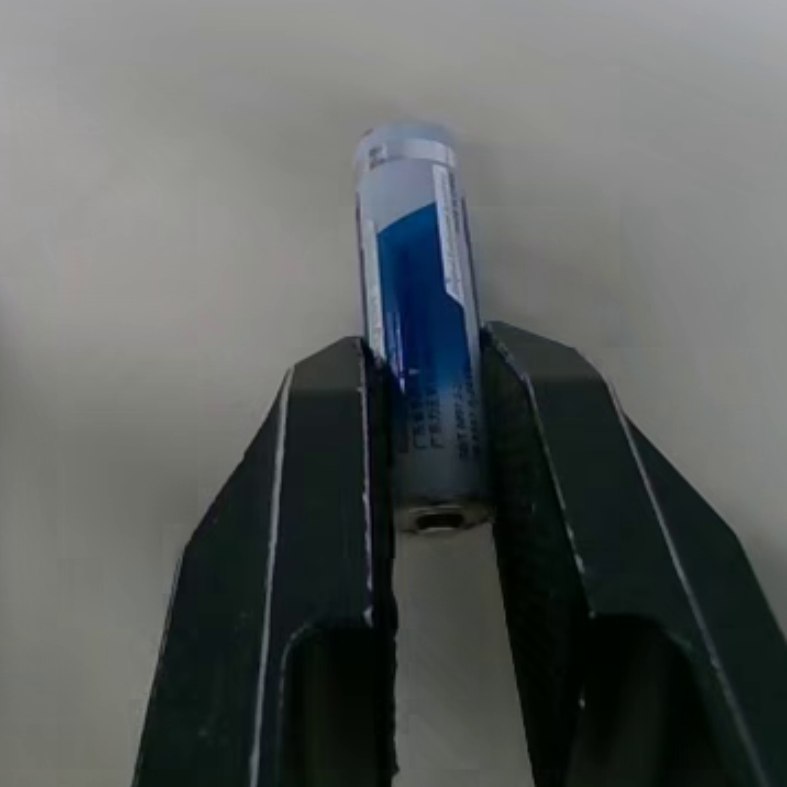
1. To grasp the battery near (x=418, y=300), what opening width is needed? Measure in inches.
0.5 in
